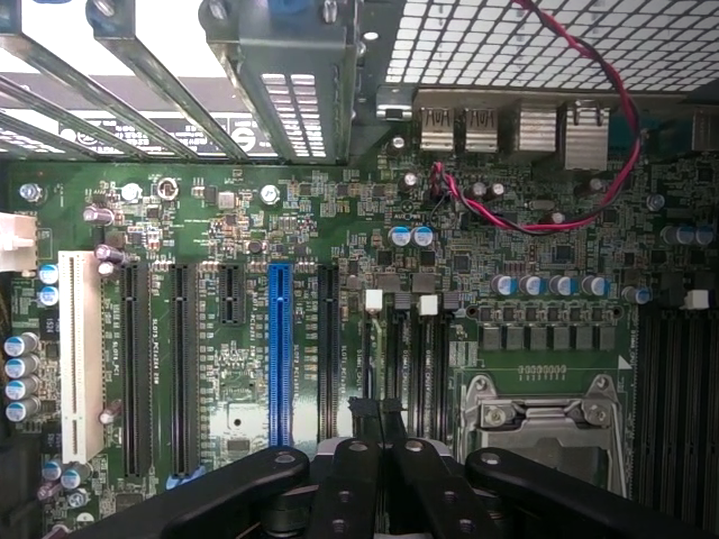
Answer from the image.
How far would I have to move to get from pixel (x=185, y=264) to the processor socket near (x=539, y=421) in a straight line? about 16.7 centimetres
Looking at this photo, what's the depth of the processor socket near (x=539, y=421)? about 19.2 centimetres
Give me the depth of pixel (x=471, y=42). about 12.2 centimetres
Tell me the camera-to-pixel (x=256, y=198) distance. about 19.0 centimetres
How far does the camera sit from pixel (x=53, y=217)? about 18.6 centimetres
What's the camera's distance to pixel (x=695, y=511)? about 20.1 centimetres
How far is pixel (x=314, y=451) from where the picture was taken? about 19.5 centimetres
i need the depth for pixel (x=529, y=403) about 19.5 centimetres
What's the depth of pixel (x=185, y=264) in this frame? about 18.5 centimetres
